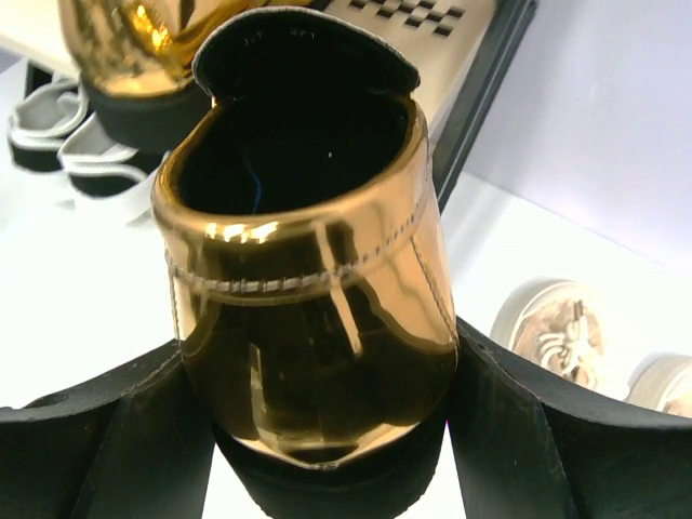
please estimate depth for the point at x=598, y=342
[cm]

37.5cm

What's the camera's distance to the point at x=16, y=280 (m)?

0.465m

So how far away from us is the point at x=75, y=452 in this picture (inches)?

2.3in

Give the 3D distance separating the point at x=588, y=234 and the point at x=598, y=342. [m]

0.185m

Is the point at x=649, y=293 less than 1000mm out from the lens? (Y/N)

Y

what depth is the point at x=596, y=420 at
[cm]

5.9cm

